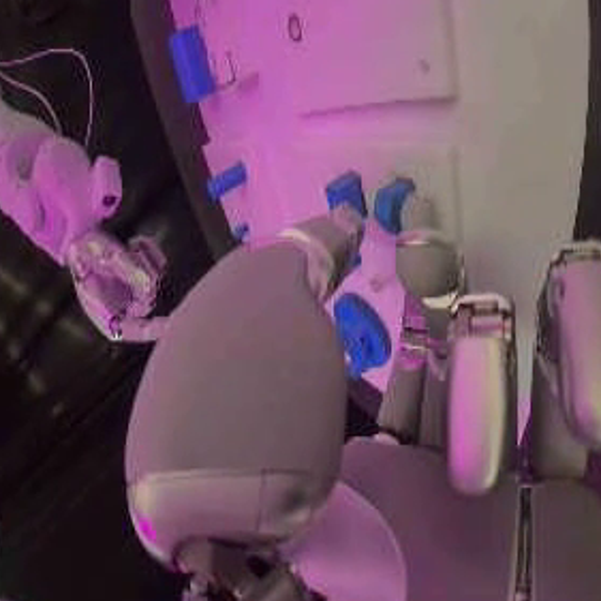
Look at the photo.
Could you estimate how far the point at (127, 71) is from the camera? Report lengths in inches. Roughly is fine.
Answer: 19 in
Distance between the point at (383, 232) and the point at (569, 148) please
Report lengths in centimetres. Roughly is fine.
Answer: 11 cm
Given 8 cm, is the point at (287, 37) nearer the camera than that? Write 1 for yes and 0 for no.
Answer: 0
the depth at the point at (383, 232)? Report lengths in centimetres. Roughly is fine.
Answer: 16 cm
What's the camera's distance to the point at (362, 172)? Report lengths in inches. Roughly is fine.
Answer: 6 in
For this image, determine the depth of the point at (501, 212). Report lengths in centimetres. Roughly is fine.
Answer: 10 cm
